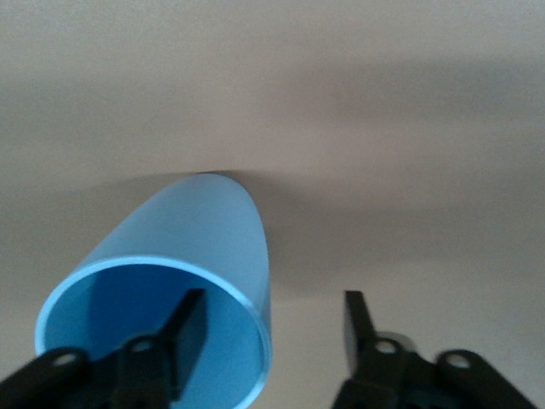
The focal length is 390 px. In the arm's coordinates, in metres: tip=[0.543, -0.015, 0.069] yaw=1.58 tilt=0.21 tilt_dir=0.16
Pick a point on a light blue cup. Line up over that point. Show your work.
Light blue cup: at (195, 239)
Spot straight below the gripper: (277, 310)
Error right in the image ~ -0.027 m
Error up in the image ~ 0.042 m
Image right, in the arm's axes = (cos(yaw), sin(yaw)) = (cos(1.58), sin(1.58)) = (-0.009, 1.000)
Image up, in the arm's axes = (-sin(yaw), cos(yaw)) = (-1.000, -0.009)
Move = error right * image right + error up * image up = -0.027 * (-0.009, 1.000) + 0.042 * (-1.000, -0.009) = (-0.042, -0.027) m
Goal = tip + move = (0.543, -0.015) + (-0.042, -0.027) = (0.501, -0.042) m
Distance to move = sqrt((-0.042)**2 + (-0.027)**2) = 0.050 m
Lined up to begin with (within 0.02 m)? 0.050 >= 0.02, so no
